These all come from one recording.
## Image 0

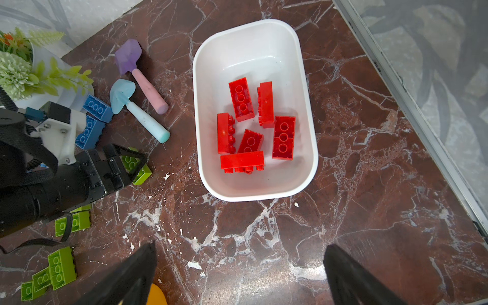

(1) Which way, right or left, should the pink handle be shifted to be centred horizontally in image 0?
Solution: right
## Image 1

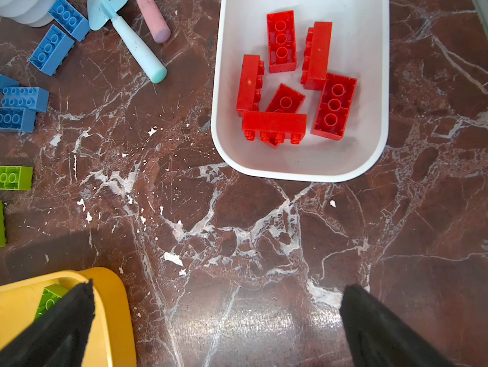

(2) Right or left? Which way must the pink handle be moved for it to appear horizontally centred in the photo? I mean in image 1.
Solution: right
